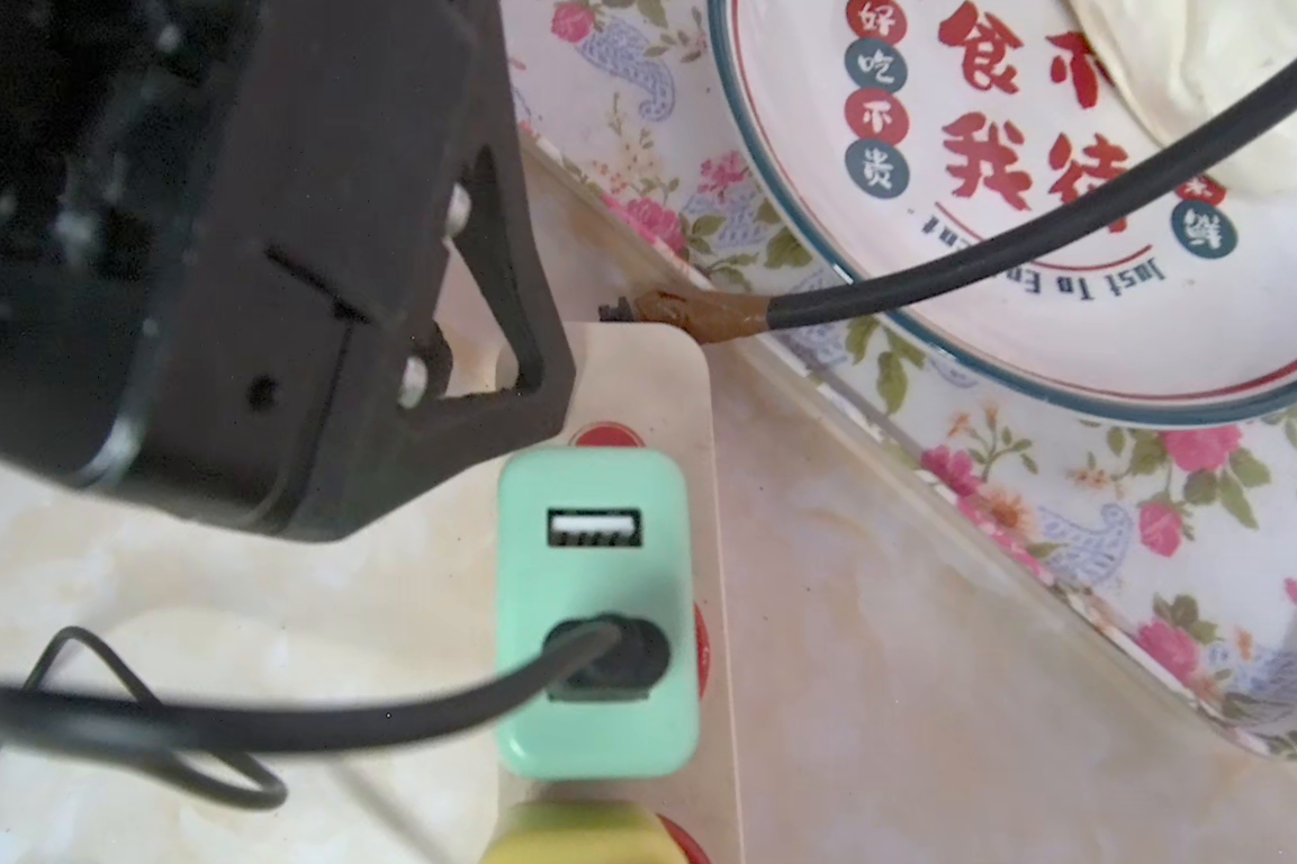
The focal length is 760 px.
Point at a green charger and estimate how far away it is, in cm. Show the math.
Location: (593, 503)
Edges: (497, 613), (693, 613)
Apparent size = 693 − 497 = 196 px
Actual size ≈ 2.5 cm
Distance from the camera = focal length × actual size / apparent size = 760 × 2.5 / 196 = 9.7 cm
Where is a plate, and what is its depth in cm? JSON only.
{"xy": [930, 115], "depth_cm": 21.5}
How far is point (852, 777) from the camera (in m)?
0.174
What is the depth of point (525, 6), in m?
0.217
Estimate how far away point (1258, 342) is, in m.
0.194
